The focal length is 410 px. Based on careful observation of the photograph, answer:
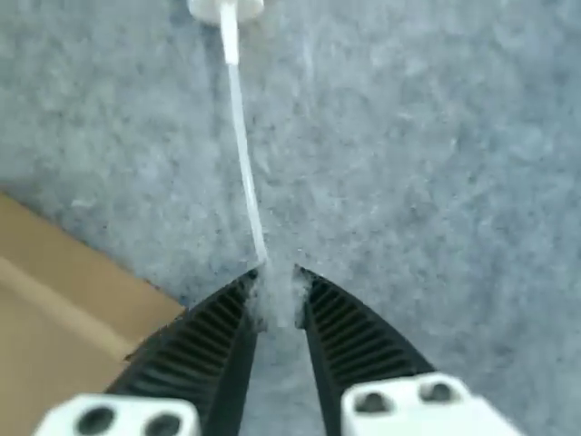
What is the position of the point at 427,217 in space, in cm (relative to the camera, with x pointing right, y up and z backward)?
(4.6, 0.0, -13.7)

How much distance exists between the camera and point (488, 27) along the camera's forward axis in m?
0.131

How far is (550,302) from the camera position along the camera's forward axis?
13.7 centimetres

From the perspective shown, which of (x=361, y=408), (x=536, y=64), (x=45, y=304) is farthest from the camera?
(x=536, y=64)

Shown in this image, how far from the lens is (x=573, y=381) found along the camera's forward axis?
0.139 metres

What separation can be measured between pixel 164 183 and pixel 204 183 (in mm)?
14

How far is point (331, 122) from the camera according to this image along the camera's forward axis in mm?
137

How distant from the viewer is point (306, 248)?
14.1 cm

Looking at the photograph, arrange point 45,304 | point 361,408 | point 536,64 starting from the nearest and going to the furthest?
point 361,408, point 45,304, point 536,64

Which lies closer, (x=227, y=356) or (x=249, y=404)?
(x=227, y=356)

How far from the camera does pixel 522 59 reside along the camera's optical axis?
131 millimetres

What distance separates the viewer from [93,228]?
14.8cm

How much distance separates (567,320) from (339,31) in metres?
0.122

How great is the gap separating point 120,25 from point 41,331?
112mm

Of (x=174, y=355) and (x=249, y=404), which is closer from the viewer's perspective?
(x=174, y=355)

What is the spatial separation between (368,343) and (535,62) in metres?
0.105

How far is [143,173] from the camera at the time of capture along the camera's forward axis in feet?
0.473

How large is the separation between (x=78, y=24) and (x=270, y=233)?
0.321 ft

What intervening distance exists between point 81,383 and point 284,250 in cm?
9.0

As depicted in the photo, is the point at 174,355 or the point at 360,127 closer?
the point at 174,355

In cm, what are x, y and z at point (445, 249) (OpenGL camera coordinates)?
(5.2, -1.1, -13.8)

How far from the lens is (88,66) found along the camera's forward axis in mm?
143

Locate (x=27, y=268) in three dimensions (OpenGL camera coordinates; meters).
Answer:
(-0.070, -0.014, -0.110)
